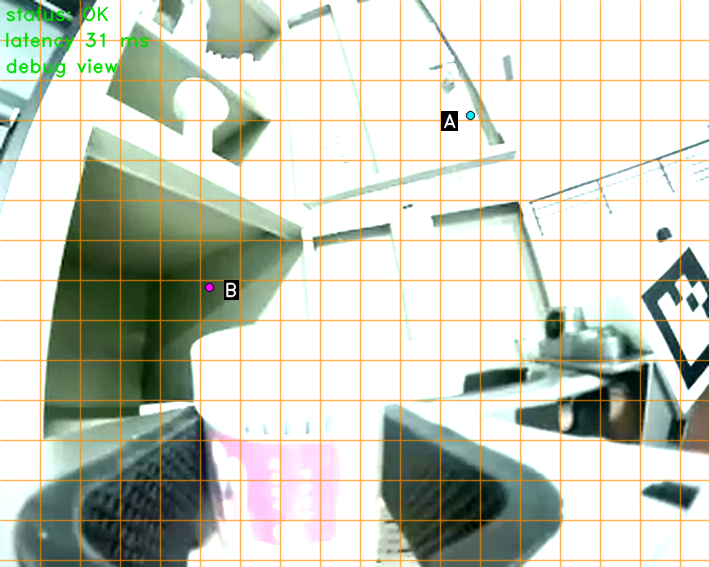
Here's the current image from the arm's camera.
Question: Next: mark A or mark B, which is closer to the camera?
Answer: mark A

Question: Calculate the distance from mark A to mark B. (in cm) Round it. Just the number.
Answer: 45

